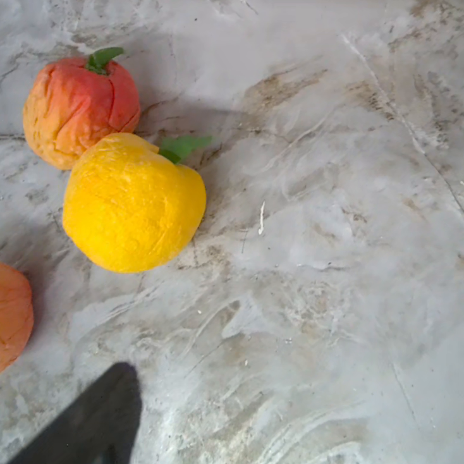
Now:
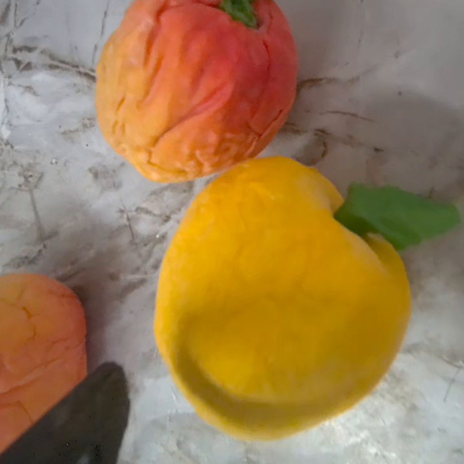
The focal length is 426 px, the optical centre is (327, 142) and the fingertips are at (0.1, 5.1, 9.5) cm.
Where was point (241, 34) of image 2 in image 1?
[94, 76]
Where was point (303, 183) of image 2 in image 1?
[136, 142]
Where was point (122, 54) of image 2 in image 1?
[34, 94]
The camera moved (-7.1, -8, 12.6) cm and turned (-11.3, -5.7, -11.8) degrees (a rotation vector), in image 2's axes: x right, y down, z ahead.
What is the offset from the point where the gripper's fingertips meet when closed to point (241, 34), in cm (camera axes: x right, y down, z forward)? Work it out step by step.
In image 1: (94, 76)
Lens distortion: small
Without the rotation = (94, 76) rotated by (11.3, 5.7, 11.8) degrees = (161, -52)
Shift in y = -52 - 34 = -86 px
Pixels from centre = -52 - 142 = -194 px
Depth = (focal length * move down - pixels from centre * move ahead) / shift = (426 * (-8) - (-194) * 12.6) / (-86) = (-3408 - (-2444.4)) / (-86) = -963.6 / (-86) = 11.2 cm
Right of the camera ≈ -2.3 cm
Down from the camera ≈ -2.7 cm
Offset = (right, down, depth) - fingertips = (-2.3, -2.7, 11.2) - (0.1, 5.1, 9.5) = (-2.4, -7.8, 1.7) cm
Between the fingers? no
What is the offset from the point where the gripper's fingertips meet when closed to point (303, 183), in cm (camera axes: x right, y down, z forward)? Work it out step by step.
In image 1: (136, 142)
Lens distortion: small
Without the rotation = (136, 142) rotated by (11.3, 5.7, 11.8) degrees = (193, 24)
Shift in y = 24 - 183 = -159 px
Pixels from centre = 24 - 142 = -118 px
Depth = (focal length * move down - pixels from centre * move ahead) / shift = (426 * (-8) - (-118) * 12.6) / (-159) = (-3408 - (-1486.8)) / (-159) = -1921.2 / (-159) = 12.1 cm
Right of the camera = (x - centre x) * depth / focal length = (303 - 327) * 12.1 / 426 = -0.7 cm
Down from the camera = (y - centre y) * depth / focal length = (183 - 142) * 12.1 / 426 = 1.2 cm
Offset = (right, down, depth) - fingertips = (-0.7, 1.2, 12.1) - (0.1, 5.1, 9.5) = (-0.8, -3.9, 2.6) cm
Between the fingers? no
